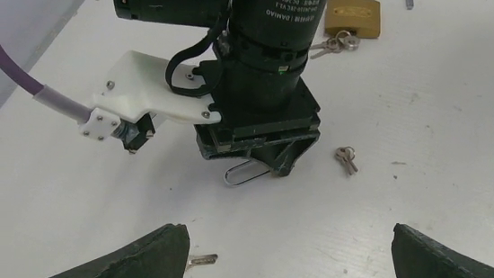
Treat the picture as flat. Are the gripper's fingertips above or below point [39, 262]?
Above.
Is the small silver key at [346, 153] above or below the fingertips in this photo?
Above.
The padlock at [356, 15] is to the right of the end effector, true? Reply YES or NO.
YES.
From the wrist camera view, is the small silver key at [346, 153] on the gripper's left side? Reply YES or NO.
NO.
